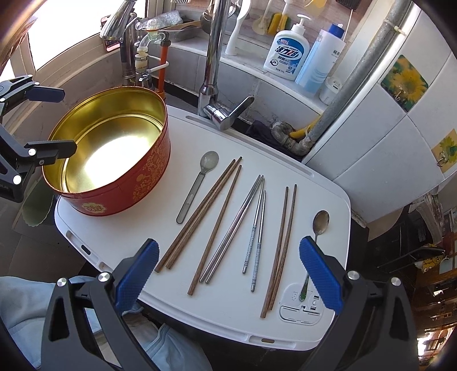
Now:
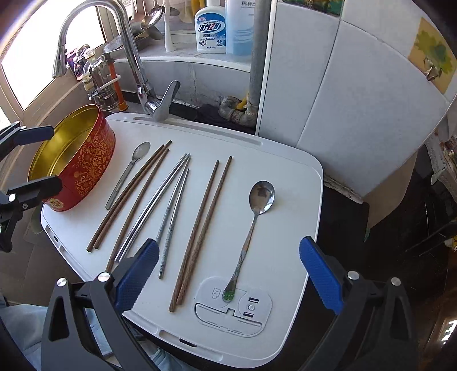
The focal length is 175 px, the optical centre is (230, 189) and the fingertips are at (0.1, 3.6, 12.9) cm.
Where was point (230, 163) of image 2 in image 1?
[296, 190]
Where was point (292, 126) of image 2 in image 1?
[337, 166]
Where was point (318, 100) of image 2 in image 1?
[366, 156]
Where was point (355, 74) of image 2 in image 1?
[397, 148]
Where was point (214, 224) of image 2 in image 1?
[291, 242]
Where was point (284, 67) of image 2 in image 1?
[353, 126]
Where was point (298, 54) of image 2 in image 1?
[367, 122]
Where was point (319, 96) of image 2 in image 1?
[368, 154]
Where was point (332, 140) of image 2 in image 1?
[363, 185]
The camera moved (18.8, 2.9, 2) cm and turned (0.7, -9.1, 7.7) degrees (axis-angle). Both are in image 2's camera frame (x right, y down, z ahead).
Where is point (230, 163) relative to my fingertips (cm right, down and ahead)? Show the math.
In image 1: (296, 190)
Lens distortion: small
Corrected for the turn = (296, 190) rotated by (-0.7, 9.1, -7.7) degrees = (330, 181)
Shift in x = 330 - 230 = 100 px
Pixels from centre = 330 - 230 = 100 px
Depth = (focal length · move right - pixels from centre · move ahead) / shift = (175 · 18.8 - 100 · 2) / 100 = (3290 - 200) / 100 = 3090 / 100 = 30.9 cm
Right of the camera = (x - centre x) · depth / focal length = (230 - 230) · 30.9 / 175 = 0.0 cm
Down from the camera = (y - centre y) · depth / focal length = (163 - 189) · 30.9 / 175 = -4.6 cm
Offset = (right, down, depth) - fingertips = (0.0, -4.6, 30.9) - (0.1, 3.6, 12.9) = (-0.1, -8.2, 18.0) cm
Between the fingers? no
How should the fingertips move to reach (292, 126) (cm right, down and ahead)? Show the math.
In image 1: (337, 166)
Lens distortion: too large to triangulate
Depth ≈ 29.9 cm
Right of the camera ≈ 11.6 cm
Down from the camera ≈ -11.8 cm
Offset = (right, down, depth) - fingertips = (11.6, -11.8, 29.9) - (0.1, 3.6, 12.9) = (11.5, -15.4, 17.0) cm
Between the fingers? no
